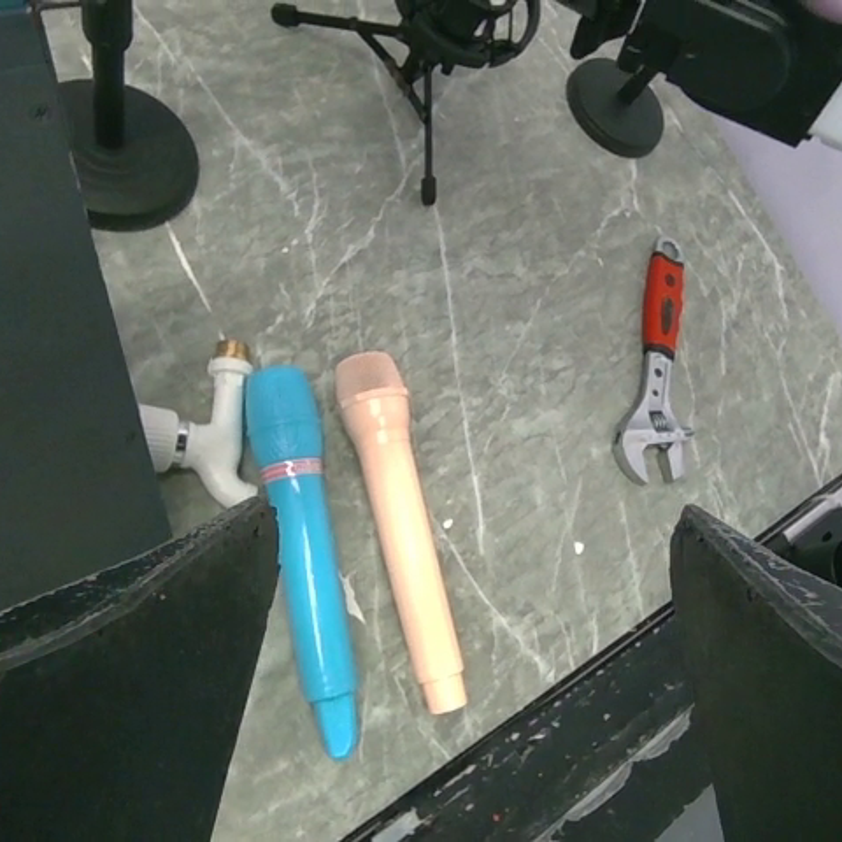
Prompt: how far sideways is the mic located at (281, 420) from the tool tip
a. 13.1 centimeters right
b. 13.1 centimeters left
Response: b.

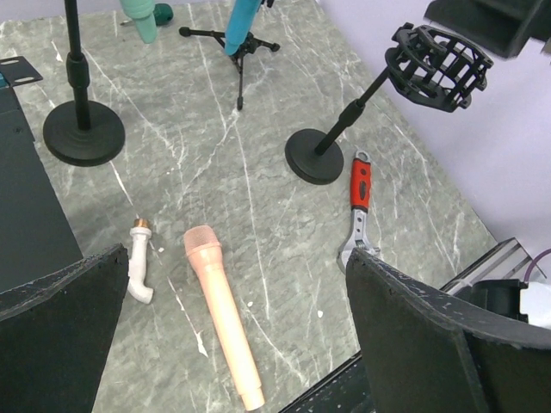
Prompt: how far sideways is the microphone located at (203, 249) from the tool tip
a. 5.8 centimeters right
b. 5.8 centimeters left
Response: b.

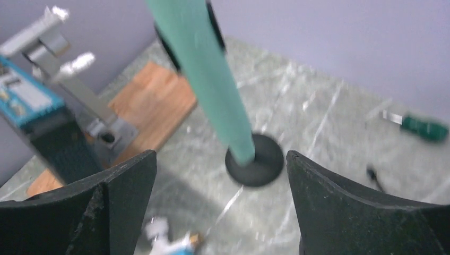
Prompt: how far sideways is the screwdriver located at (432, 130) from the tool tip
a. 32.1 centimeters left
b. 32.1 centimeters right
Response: b.

